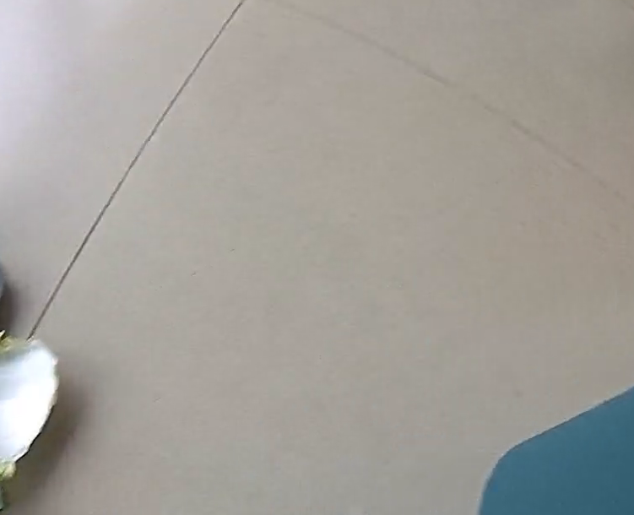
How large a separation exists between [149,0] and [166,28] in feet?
0.143

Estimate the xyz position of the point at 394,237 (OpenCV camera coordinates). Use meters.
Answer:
(0.063, -0.017, 0.510)

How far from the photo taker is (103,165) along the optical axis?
1.476 feet

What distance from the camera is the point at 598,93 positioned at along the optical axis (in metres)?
0.755

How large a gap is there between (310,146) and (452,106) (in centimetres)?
18.0

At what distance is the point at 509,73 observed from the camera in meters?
0.689

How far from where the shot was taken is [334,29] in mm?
615

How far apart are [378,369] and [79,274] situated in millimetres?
220

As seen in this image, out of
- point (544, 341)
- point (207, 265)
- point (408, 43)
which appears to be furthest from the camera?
point (408, 43)

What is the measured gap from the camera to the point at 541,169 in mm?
624

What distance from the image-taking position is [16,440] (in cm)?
32.6

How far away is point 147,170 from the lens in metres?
0.460

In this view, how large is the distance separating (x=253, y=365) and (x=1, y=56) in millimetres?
336

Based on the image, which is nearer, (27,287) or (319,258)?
(27,287)

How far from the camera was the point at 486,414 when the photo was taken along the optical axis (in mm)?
464

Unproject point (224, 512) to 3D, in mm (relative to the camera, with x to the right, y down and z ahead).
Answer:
(-54, 156, 362)

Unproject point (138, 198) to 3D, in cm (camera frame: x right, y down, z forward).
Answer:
(-12.7, -4.5, 44.6)

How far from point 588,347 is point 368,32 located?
0.373m

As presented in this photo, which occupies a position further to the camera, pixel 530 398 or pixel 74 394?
pixel 530 398

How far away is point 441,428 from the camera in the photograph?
0.445 metres

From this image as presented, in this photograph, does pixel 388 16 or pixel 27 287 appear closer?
pixel 27 287

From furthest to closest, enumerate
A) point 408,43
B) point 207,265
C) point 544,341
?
point 408,43 → point 544,341 → point 207,265

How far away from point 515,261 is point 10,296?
1.359 ft
